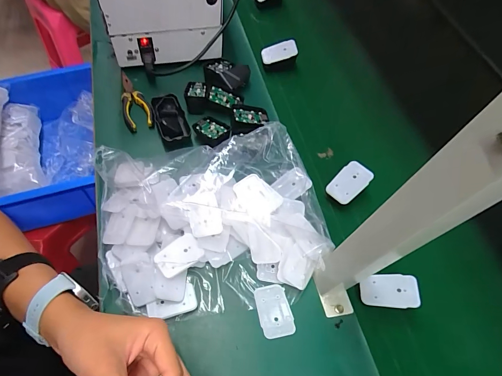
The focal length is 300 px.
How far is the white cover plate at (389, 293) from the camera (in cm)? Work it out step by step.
Opposite edges: (359, 291), (419, 291)
Actual size parallel to the image plane ≈ 8.0 cm
Apparent size = 419 - 359 = 60 px
Depth = focal length × actual size / apparent size = 300 × 8.0 / 60 = 40.0 cm
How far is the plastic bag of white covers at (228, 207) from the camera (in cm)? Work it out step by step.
Opposite edges: (98, 221), (325, 221)
Actual size parallel to the image plane ≈ 33.0 cm
Apparent size = 325 - 98 = 227 px
Depth = focal length × actual size / apparent size = 300 × 33.0 / 227 = 43.6 cm
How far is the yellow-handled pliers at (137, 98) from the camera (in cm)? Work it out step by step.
Opposite edges: (121, 74), (136, 128)
Actual size parallel to the image plane ≈ 10.6 cm
Apparent size = √((136 - 121)² + (128 - 74)²) = 56 px
Depth = focal length × actual size / apparent size = 300 × 10.6 / 56 = 56.8 cm
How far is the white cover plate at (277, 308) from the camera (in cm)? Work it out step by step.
Opposite edges: (268, 285), (281, 338)
Actual size parallel to the image plane ≈ 7.4 cm
Apparent size = √((281 - 268)² + (338 - 285)²) = 55 px
Depth = focal length × actual size / apparent size = 300 × 7.4 / 55 = 40.4 cm
